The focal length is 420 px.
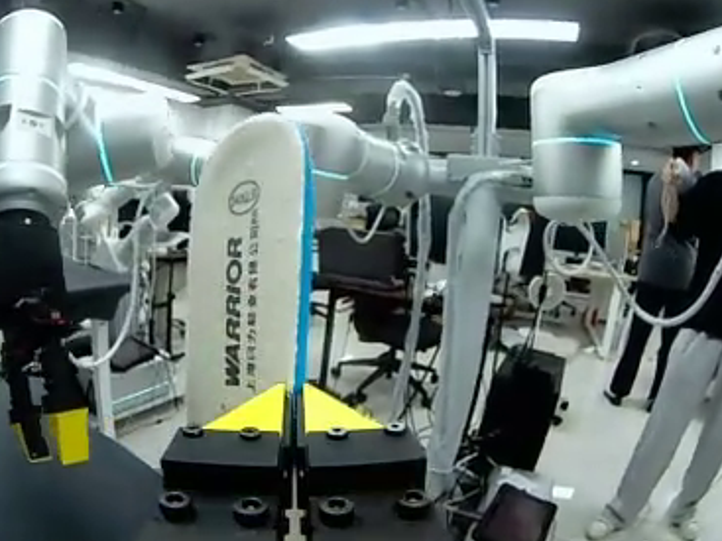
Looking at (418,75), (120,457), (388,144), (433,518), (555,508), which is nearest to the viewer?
(433,518)

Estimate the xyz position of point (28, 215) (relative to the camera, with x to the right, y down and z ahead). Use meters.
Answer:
(-0.250, -0.038, 0.239)

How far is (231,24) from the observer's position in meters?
4.35

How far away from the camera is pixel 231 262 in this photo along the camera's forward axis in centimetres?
13.6

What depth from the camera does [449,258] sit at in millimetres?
937

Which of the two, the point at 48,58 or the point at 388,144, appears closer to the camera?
the point at 48,58

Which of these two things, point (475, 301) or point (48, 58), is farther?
point (475, 301)

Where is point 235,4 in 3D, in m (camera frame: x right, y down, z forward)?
(-1.348, -3.038, 3.890)

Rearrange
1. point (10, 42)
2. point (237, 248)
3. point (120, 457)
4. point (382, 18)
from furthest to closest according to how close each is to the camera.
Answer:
point (382, 18) → point (120, 457) → point (10, 42) → point (237, 248)

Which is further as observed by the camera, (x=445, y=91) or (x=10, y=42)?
(x=445, y=91)

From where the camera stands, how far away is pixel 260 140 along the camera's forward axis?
0.14 m

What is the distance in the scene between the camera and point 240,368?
0.13 meters

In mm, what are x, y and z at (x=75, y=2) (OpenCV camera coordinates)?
(-3179, -3082, 3192)

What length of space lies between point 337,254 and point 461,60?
4000mm

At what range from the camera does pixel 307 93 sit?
5.30 metres

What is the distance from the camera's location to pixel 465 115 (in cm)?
534.0

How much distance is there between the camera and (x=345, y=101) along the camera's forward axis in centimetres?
521.5

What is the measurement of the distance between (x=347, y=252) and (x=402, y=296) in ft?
1.00

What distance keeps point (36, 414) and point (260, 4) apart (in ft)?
16.05

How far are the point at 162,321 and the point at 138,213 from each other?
816 mm

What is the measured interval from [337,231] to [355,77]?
400.4 centimetres

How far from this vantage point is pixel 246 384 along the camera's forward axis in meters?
0.13

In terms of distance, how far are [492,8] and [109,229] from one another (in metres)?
3.89
